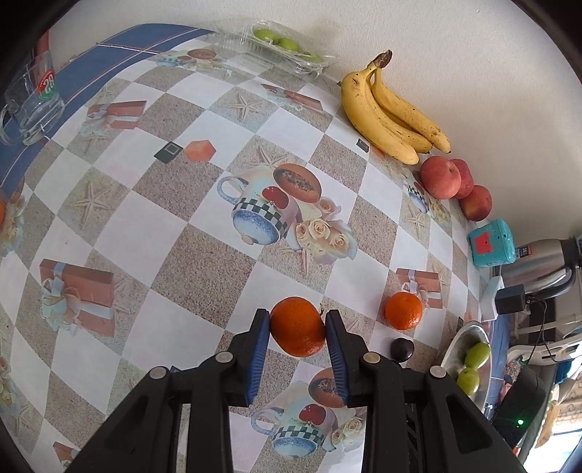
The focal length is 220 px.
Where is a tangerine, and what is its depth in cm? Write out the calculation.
Pixel: (298, 329)
Edges: (274, 338), (320, 316)
Size in pixels = √((320 − 274)² + (338 − 316)²) = 51 px
Actual size ≈ 2.8 cm
Depth = focal length × actual size ÷ size in pixels = 220 × 2.8 ÷ 51 = 12.1 cm
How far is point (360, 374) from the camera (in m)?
0.071
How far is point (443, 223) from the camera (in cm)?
30.5
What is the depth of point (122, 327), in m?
0.124
